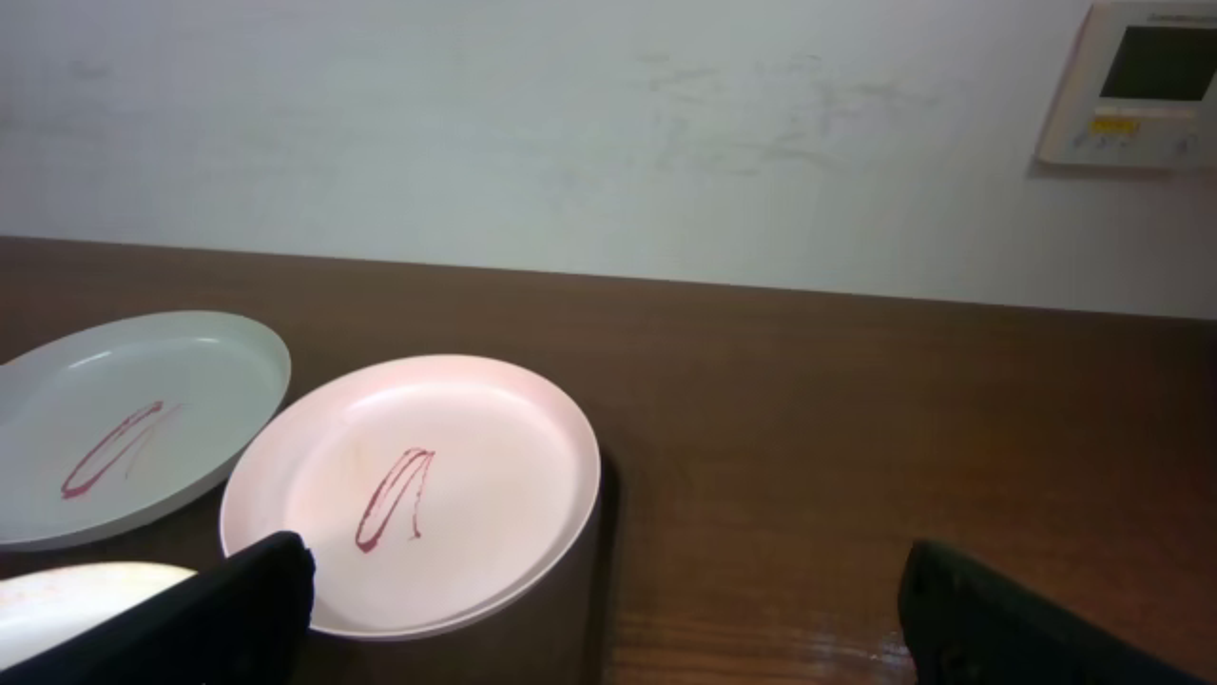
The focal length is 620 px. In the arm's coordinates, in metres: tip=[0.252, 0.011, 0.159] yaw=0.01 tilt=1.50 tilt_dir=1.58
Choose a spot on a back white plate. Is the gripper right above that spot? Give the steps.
Back white plate: pixel (143, 410)
Spot straight below the gripper: below the image
Error right in the image ≈ -0.281 m
Error up in the image ≈ 0.240 m
Image right, in the arm's axes = (cos(yaw), sin(yaw)) = (cos(0.01), sin(0.01)) = (1.000, 0.010)
Image up, in the arm's axes = (-sin(yaw), cos(yaw)) = (-0.010, 1.000)
Move = error right × image right + error up × image up = -0.281 × (1.000, 0.010) + 0.240 × (-0.010, 1.000) = (-0.283, 0.237) m
Goal = tip + move = (0.252, 0.011) + (-0.283, 0.237) = (-0.031, 0.248) m
Distance to move = √((-0.283)² + 0.237²) = 0.369 m
Lined up (within 0.02 m)? 0.369 ≥ 0.02, so no
